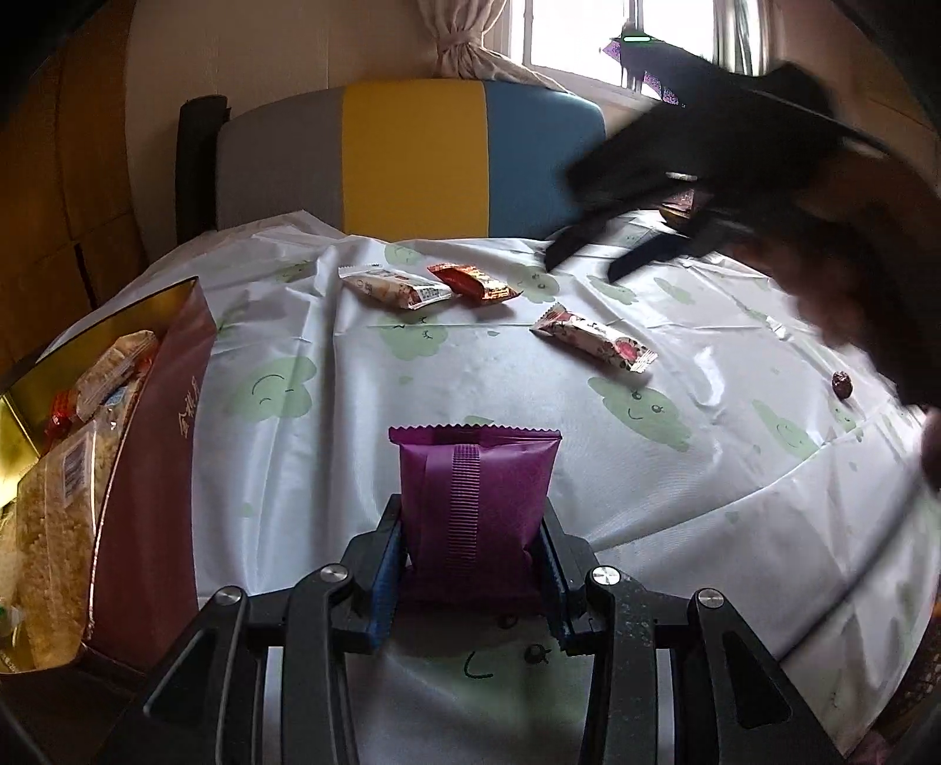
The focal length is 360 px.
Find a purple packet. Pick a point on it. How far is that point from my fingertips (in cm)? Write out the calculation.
Where the fingertips would meet: pixel (466, 504), depth ~ 13.1 cm
Purple packet: pixel (475, 484), depth ~ 9.4 cm
Ahead = object depth - fingertip depth = 9.4 - 13.1 = -3.7 cm
Right of the fingertips ~ 0.3 cm
Down from the fingertips ~ -1.5 cm
Total distance = sqrt(ahead**2 + right**2 + down**2) = sqrt((-3.7)**2 + 0.3**2 + (-1.5)**2) = 4.0 cm
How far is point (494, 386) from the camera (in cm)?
18.7
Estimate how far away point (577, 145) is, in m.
0.780
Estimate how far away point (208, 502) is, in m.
0.120
